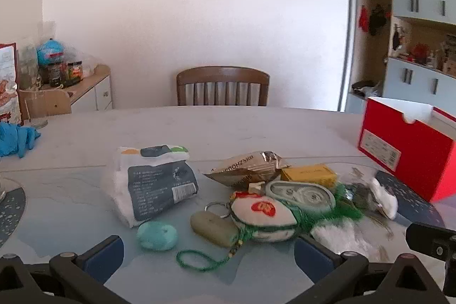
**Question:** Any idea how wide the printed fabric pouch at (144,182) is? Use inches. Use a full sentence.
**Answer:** The breadth of the printed fabric pouch at (144,182) is about 3.0 in.

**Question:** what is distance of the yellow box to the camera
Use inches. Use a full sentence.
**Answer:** Along the camera's viewing axis, the yellow box is 12.6 in out.

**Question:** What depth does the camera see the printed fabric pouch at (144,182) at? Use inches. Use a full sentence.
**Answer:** Seen from the camera, the printed fabric pouch at (144,182) lies at a depth of 11.0 in.

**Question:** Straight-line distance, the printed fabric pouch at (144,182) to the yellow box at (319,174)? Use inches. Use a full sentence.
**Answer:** Between the printed fabric pouch at (144,182) and the yellow box at (319,174), the distance is 8.4 in.

